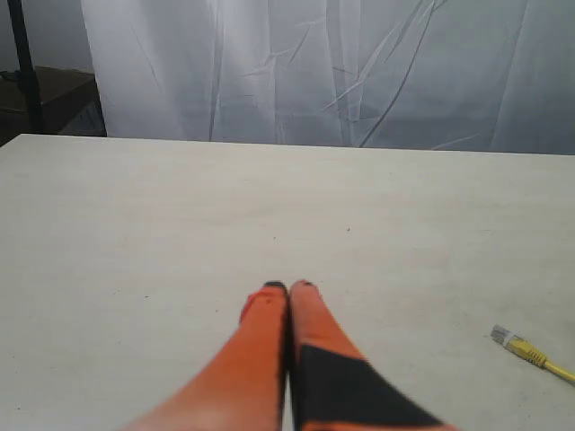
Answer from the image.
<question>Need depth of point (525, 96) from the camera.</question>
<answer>77.2 cm</answer>
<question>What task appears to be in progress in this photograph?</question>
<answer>Possibly picking up a cable</answer>
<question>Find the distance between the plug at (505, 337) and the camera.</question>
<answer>35.8 cm</answer>
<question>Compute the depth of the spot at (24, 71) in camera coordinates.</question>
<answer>75.2 cm</answer>
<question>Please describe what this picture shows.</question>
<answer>The picture shows a pale tabletop with the end of a yellow cable at the right, orange and black gripper fingers in the foreground, and a translucent plastic sheet hanging behind the table.</answer>
